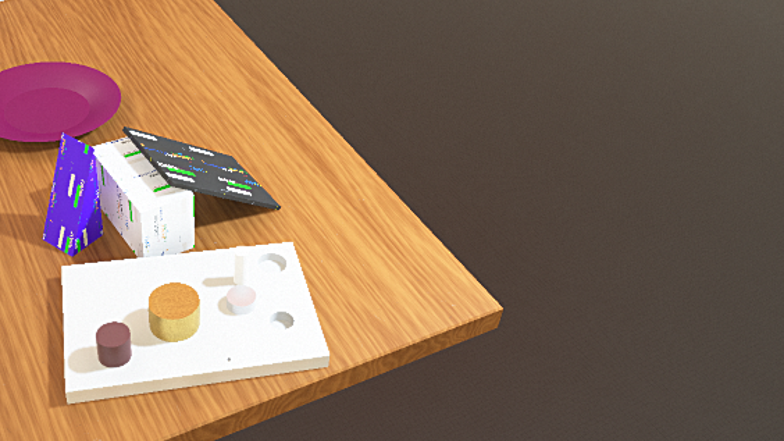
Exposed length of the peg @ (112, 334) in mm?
25
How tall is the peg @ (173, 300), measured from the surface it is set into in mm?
28
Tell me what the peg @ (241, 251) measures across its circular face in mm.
13
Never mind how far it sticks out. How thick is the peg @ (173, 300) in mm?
43
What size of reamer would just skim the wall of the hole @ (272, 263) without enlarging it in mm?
28
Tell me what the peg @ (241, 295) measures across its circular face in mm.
26
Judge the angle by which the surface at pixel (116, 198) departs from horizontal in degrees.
90
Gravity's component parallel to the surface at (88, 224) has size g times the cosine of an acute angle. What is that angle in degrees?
0
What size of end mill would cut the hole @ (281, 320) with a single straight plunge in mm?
22
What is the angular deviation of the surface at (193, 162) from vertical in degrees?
57
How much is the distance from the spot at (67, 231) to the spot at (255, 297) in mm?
196
